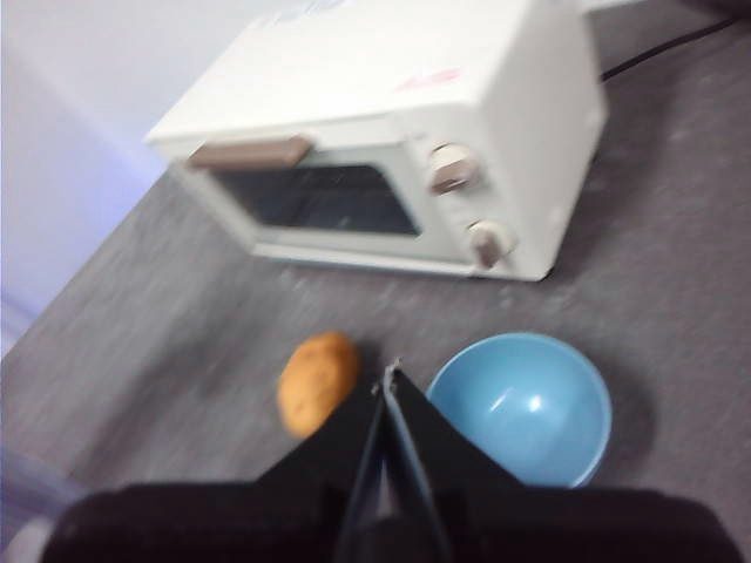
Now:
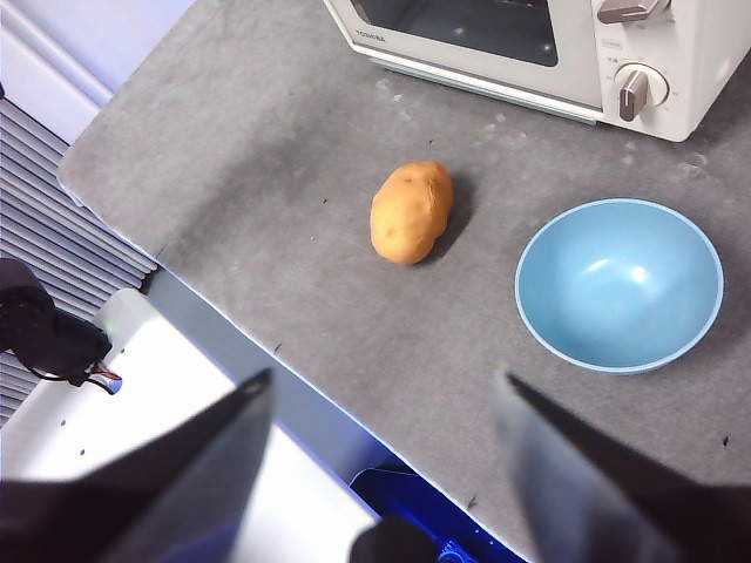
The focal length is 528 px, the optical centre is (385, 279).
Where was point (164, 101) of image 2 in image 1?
[79, 324]
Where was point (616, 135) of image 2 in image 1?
[491, 284]
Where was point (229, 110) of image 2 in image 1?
[143, 322]
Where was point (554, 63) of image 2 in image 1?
[421, 233]
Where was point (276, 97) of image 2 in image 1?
[188, 302]
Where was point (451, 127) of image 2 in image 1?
[350, 301]
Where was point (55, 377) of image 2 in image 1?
out of view
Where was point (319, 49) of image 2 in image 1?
[227, 255]
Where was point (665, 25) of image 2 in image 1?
[487, 188]
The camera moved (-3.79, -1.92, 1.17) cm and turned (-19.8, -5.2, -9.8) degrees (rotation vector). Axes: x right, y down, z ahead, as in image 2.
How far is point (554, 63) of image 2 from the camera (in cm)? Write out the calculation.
Same point in image 1: (421, 233)
Lens distortion: small
With the camera's turn undone = (421, 233) rotated by (19.8, 5.2, 9.8) degrees = (501, 47)
Parallax in x = 501 - 554 = -53 px
Pixels from centre = 501 - 385 = 116 px
Depth = (focal length × move right - pixels from centre × move ahead) / parallax = (528 × (-3.79) - 116 × 1.17) / (-53) = (-2001.12 - 135.72) / (-53) = -2136.84 / (-53) = 40.3 cm
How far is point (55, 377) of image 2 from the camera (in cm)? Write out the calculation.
Same point in image 1: out of view, so can't triangulate
Depth by eye ≈ 53.7 cm
